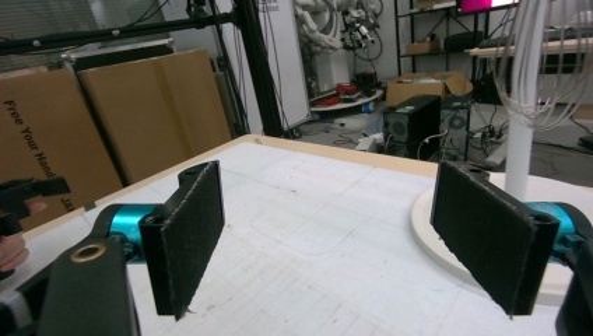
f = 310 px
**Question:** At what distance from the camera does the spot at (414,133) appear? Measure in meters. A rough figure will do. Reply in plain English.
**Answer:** The z-distance from the camera to the spot at (414,133) is 1.7 m.

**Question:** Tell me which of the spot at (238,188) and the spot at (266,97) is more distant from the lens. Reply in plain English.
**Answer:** Of the spot at (238,188) and the spot at (266,97), the more remote from the camera is the spot at (266,97).

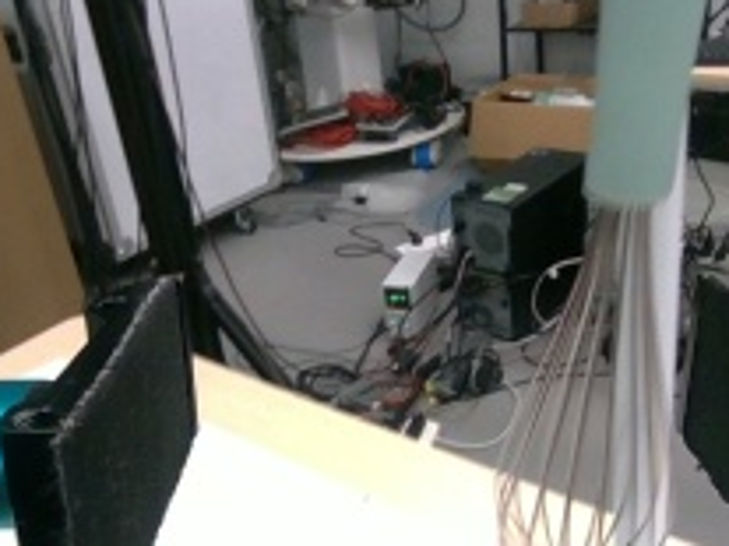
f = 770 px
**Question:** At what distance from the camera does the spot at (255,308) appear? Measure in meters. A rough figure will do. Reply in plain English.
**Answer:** The z-distance from the camera to the spot at (255,308) is 2.2 m.

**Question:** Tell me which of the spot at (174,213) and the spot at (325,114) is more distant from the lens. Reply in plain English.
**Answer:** Of the spot at (174,213) and the spot at (325,114), the more remote from the camera is the spot at (325,114).

